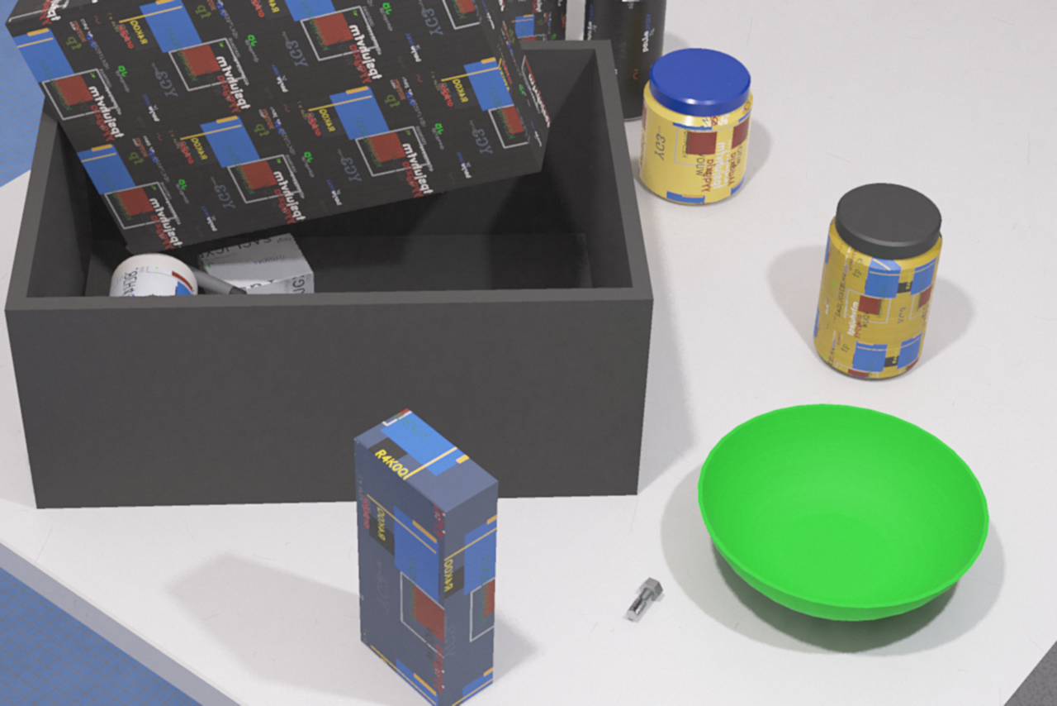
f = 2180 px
From the camera's point of view, is the jar at (x=695, y=126) or the bolt at (x=644, y=598) farther away?
The jar is the more distant one.
the depth at the bowl at (x=842, y=510)?
Its depth is about 1.46 m.
Please verify whether the lens is less than 3 m from pixel (x=777, y=550).
Yep.
Checking: how far is the box at (x=261, y=266) from my camera right now?
The depth is 1.60 m.
what depth is pixel (x=1039, y=18) at
Close to 1.95 m.
